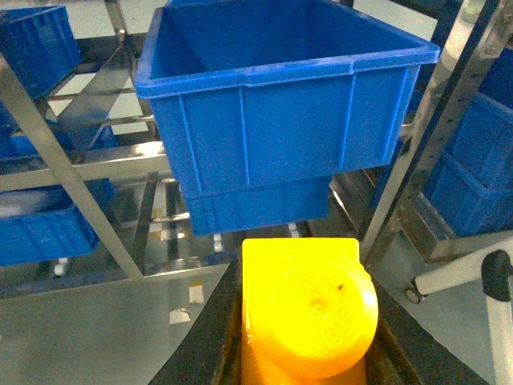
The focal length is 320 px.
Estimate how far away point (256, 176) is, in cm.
44.7
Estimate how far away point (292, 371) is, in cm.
6.7
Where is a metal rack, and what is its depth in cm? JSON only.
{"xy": [68, 188], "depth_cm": 59.1}
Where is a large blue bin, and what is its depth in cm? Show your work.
Position in the image: (276, 112)
Opposite edges: (150, 106), (436, 58)
Apparent size = sqrt((436 - 150)^2 + (106 - 58)^2) = 290 px
Actual size ≈ 33.3 cm
Distance from the camera = focal length * actual size / apparent size = 320 * 33.3 / 290 = 36.7 cm
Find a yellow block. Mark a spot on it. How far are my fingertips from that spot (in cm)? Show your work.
Where the fingertips would meet: pixel (294, 272), depth ≈ 10.0 cm
Yellow block: pixel (309, 308), depth ≈ 6.8 cm
Forward = object depth - fingertip depth = 6.8 - 10.0 = -3.2 cm
Right of the fingertips ≈ 0.0 cm
Down from the fingertips ≈ 0.1 cm
Total distance = sqrt(forward^2 + right^2 + down^2) = sqrt((-3.2)^2 + 0.0^2 + 0.1^2) = 3.2 cm
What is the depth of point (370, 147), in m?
0.455
